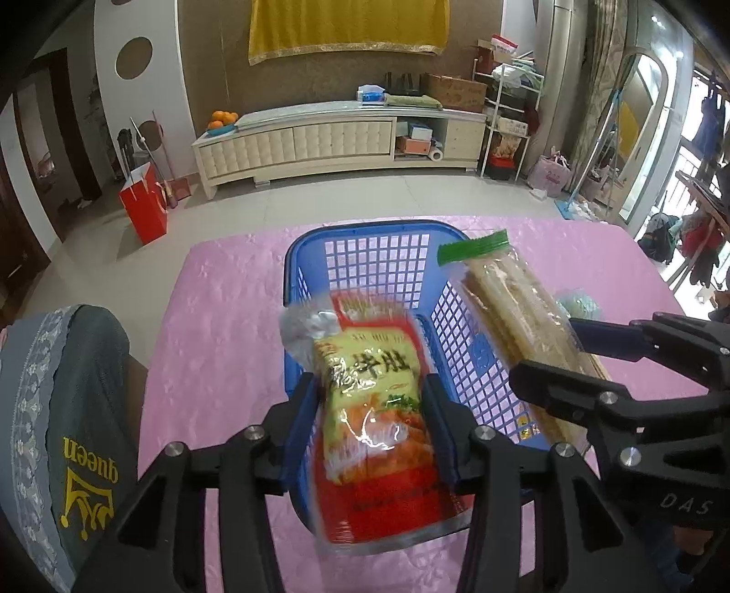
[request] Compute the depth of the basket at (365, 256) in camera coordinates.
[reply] Estimated at 0.29 metres.
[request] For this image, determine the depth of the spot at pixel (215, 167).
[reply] I'd say 1.24 metres.
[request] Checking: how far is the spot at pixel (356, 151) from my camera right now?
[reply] About 1.40 metres.
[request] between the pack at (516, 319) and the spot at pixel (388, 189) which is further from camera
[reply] Probably the spot at pixel (388, 189).
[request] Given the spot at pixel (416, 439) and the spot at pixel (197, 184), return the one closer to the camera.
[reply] The spot at pixel (416, 439) is the nearer one.
